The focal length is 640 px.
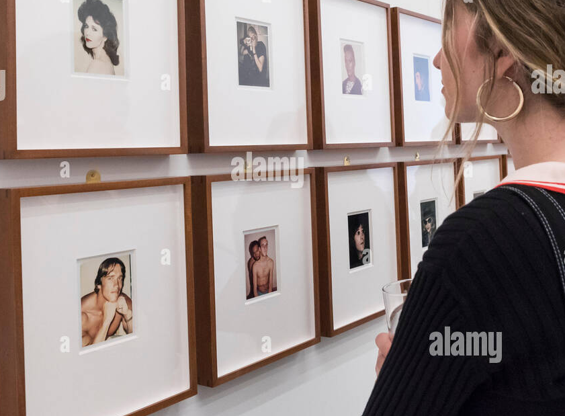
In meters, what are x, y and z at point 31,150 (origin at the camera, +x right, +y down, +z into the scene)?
(-0.27, -0.06, 0.69)

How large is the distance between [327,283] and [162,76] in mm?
504

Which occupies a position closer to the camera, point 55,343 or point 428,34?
point 55,343

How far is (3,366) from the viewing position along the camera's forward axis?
0.69m

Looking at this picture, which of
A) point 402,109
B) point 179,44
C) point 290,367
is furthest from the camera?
point 402,109

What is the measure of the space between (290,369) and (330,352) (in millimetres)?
126

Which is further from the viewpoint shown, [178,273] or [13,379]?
[178,273]

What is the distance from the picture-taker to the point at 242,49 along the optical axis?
3.17ft

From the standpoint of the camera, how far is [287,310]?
1.07 meters

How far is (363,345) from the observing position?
130cm

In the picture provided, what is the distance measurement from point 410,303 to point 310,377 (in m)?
0.58

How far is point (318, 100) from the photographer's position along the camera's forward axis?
112 centimetres

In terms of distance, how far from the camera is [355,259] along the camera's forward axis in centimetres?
123

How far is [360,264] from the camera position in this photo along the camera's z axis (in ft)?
4.09

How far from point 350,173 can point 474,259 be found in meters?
0.65

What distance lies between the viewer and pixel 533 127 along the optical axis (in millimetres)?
693

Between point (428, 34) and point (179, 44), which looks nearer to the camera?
point (179, 44)

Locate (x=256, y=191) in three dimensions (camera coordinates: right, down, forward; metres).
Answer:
(-0.04, -0.03, 1.00)

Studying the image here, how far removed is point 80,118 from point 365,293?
28.0 inches

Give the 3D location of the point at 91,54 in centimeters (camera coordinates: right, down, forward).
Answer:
(-23, -18, 75)

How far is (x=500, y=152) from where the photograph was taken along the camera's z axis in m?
1.80

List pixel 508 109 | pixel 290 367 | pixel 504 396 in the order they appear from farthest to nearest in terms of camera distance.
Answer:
pixel 290 367
pixel 508 109
pixel 504 396

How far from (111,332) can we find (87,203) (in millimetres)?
163
